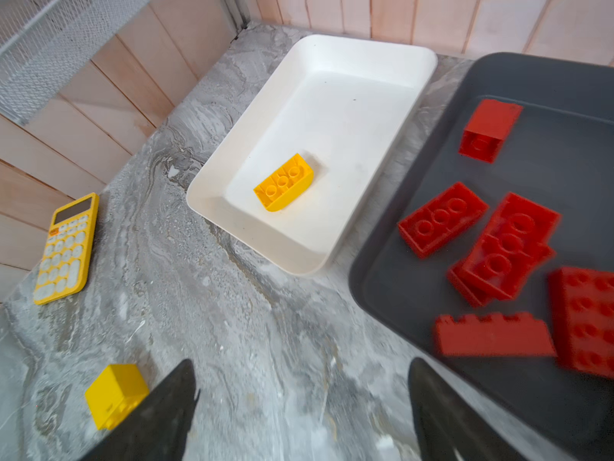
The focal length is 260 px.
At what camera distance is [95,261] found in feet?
1.130

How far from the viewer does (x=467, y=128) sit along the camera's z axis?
237mm

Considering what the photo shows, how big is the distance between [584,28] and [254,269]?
40.9 cm

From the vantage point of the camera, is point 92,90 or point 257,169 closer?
point 257,169

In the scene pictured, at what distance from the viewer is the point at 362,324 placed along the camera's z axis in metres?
0.230

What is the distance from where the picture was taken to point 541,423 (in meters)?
0.177

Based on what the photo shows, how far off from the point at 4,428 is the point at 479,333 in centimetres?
49.0

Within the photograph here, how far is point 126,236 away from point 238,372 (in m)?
0.241

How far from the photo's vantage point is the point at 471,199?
0.723ft

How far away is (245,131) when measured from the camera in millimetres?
324

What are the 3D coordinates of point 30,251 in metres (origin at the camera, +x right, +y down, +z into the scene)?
(-0.477, 0.034, 0.430)

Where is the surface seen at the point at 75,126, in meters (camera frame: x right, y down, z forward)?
(-0.376, -0.158, 0.404)

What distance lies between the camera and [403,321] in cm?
22.0

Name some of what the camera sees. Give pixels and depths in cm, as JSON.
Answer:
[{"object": "dark grey tray", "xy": [548, 80], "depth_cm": 24.4}]

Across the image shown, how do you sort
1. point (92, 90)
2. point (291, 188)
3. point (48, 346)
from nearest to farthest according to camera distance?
point (291, 188) < point (48, 346) < point (92, 90)

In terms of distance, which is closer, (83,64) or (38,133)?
(83,64)

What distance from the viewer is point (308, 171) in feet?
0.920

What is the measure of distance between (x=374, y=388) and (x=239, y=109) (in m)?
0.376
